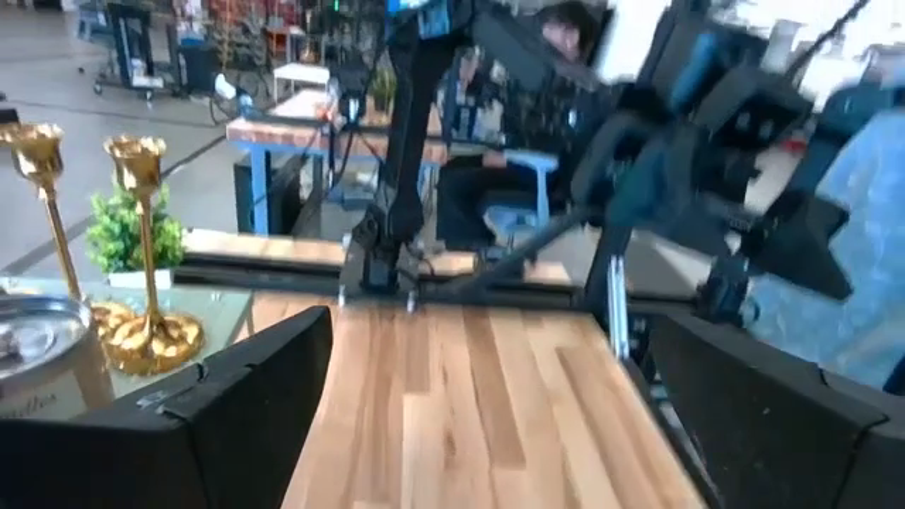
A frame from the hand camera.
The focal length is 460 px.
Q1. Swiping the pale label at [51, 402] toward the gripper: right or left, from the camera's view?
A1. right

Q2. Pushing the pale label at [51, 402] from its right side in the image, would it travel toward the edge or the middle of the photo?
A2. the edge

